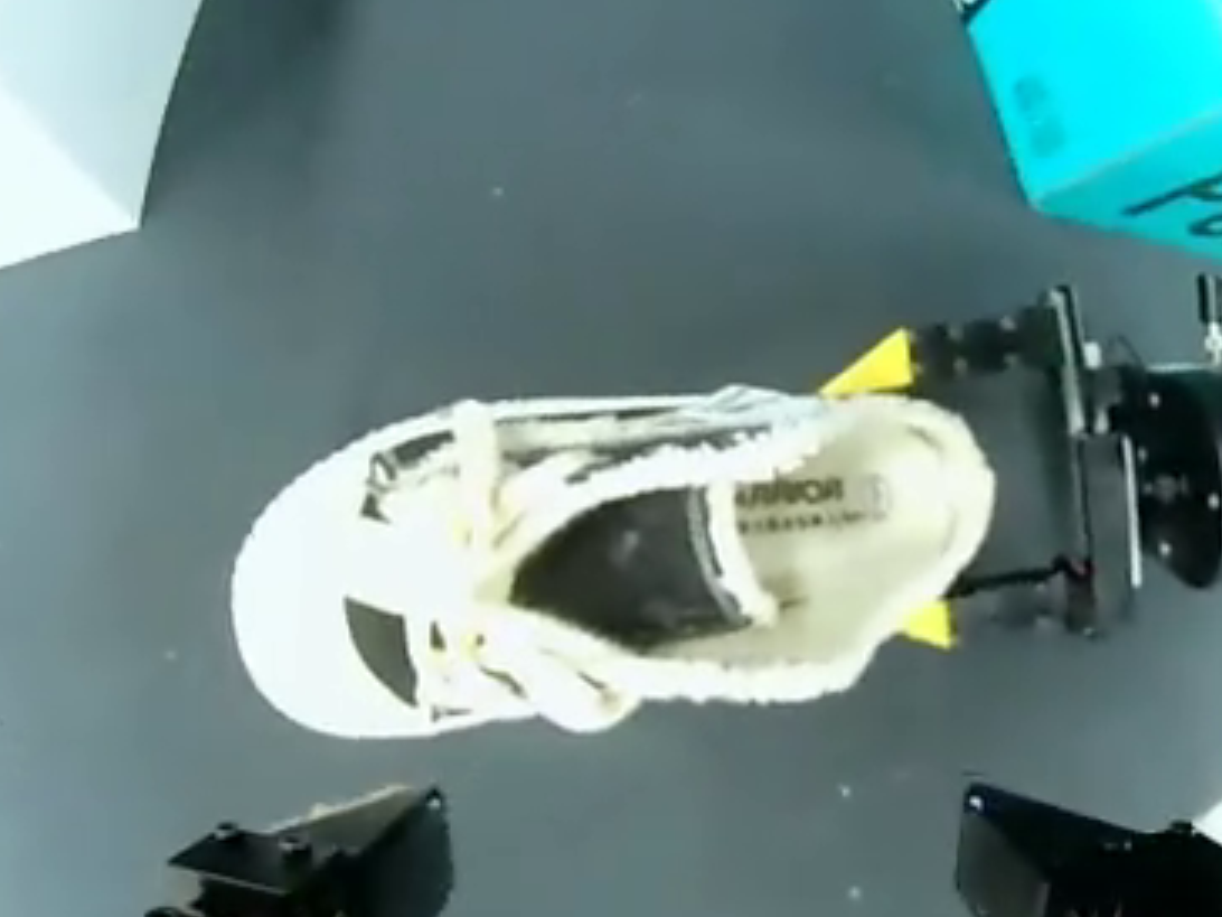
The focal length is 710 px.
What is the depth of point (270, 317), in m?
0.21
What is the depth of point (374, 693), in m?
0.18
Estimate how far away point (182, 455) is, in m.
0.20
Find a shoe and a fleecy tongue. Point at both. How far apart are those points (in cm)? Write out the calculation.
Shoe: pixel (565, 565), depth ≈ 17.4 cm
Fleecy tongue: pixel (649, 569), depth ≈ 17.6 cm
Gap across the image ≈ 2.1 cm
Depth gap = 17.6 - 17.4 = 0.2 cm
Distance = √(gap across the image² + depth gap²) = √(2.1² + 0.2²) = 2.1 cm
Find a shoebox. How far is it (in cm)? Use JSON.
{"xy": [1193, 99], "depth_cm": 19.7}
